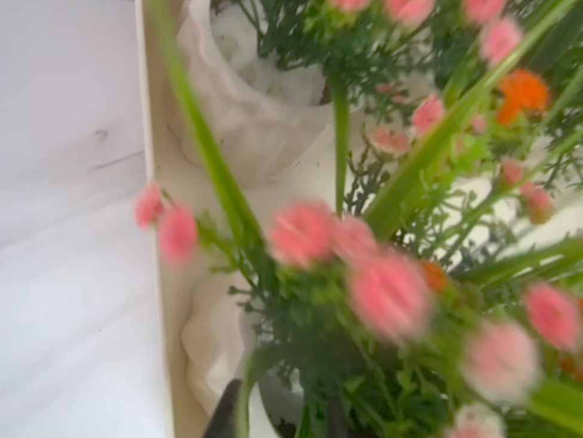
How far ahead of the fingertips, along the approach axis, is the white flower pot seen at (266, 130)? Estimated 8.9 cm.
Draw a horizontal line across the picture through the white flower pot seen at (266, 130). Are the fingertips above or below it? The fingertips appear below the white flower pot seen at (266, 130) in the picture.
